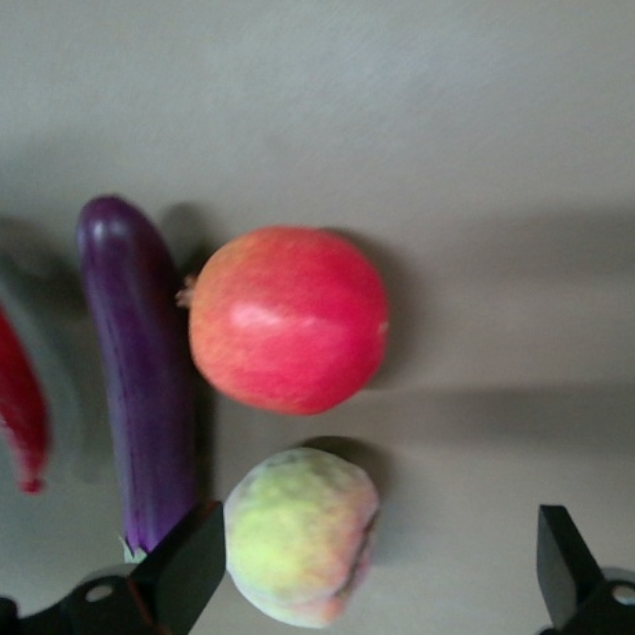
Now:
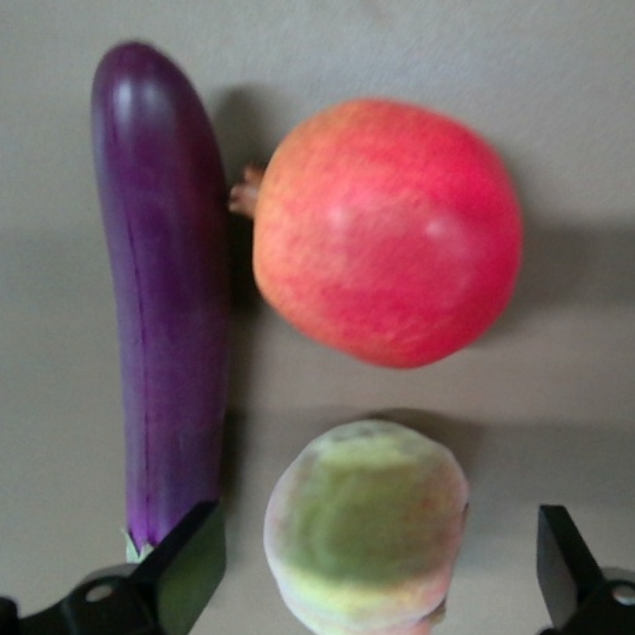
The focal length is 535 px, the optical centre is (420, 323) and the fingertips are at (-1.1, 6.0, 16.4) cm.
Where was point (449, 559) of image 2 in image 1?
[350, 552]
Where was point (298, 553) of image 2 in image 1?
[238, 550]
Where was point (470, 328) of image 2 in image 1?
[341, 389]
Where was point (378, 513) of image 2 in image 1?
[293, 519]
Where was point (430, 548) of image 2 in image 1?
[333, 544]
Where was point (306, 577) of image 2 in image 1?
[244, 567]
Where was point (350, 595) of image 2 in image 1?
[273, 579]
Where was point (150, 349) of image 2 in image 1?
[130, 403]
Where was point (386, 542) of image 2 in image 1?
[298, 540]
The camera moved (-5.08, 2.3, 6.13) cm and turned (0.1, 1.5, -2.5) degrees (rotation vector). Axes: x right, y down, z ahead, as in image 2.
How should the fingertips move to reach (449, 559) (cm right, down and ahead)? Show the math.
Same point in image 1: (350, 552)
Lens distortion: small
Without the rotation = (350, 552) rotated by (-0.1, -1.5, 2.5) degrees = (326, 550)
Shift in x = 326 - 449 = -123 px
Pixels from centre = 326 - 420 = -94 px
Depth = (focal length * move right - pixels from centre * move ahead) / shift = (535 * (-5.08) - (-94) * 6.13) / (-123) = (-2717.8 - (-576.22)) / (-123) = -2141.58 / (-123) = 17.4 cm
Right of the camera = (x - centre x) * depth / focal length = (449 - 420) * 17.4 / 535 = 0.9 cm
Down from the camera = (y - centre y) * depth / focal length = (559 - 323) * 17.4 / 535 = 7.7 cm
Offset = (right, down, depth) - fingertips = (0.9, 7.7, 17.4) - (-1.1, 6.0, 16.4) = (2.0, 1.7, 1.0) cm
If I closed now, would that point be between the fingertips? no
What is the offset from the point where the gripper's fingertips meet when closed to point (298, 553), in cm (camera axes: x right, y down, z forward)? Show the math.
Same point in image 1: (238, 550)
Lens distortion: small
Without the rotation = (238, 550) rotated by (-0.1, -1.5, 2.5) degrees = (212, 545)
Shift in x = 212 - 298 = -86 px
Pixels from centre = 212 - 420 = -208 px
Depth = (focal length * move right - pixels from centre * move ahead) / shift = (535 * (-5.08) - (-208) * 6.13) / (-86) = (-2717.8 - (-1275.04)) / (-86) = -1442.76 / (-86) = 16.8 cm
Right of the camera = (x - centre x) * depth / focal length = (298 - 420) * 16.8 / 535 = -3.8 cm
Down from the camera = (y - centre y) * depth / focal length = (553 - 323) * 16.8 / 535 = 7.2 cm
Offset = (right, down, depth) - fingertips = (-3.8, 7.2, 16.8) - (-1.1, 6.0, 16.4) = (-2.7, 1.2, 0.4) cm
If I closed now, would that point be between the fingertips? maybe
